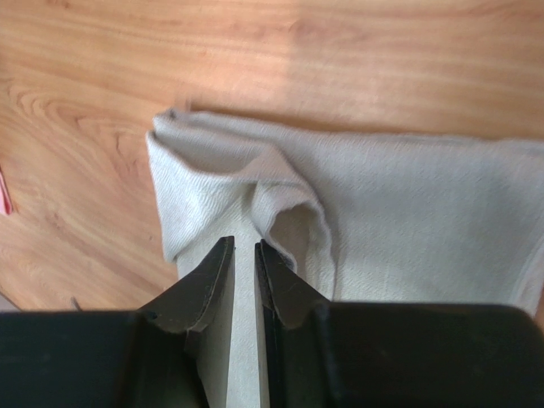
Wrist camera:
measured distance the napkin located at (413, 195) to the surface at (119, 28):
159 millimeters
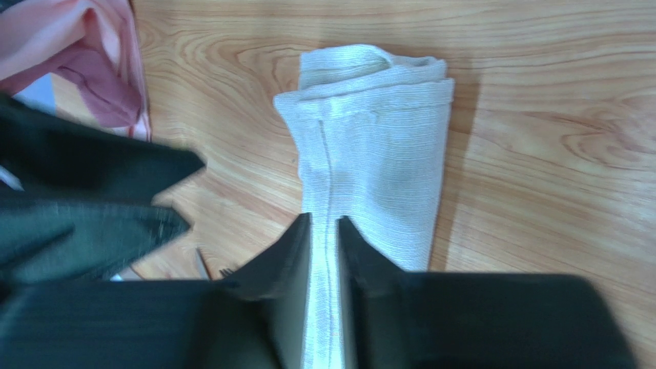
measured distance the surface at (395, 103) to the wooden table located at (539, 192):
73 millimeters
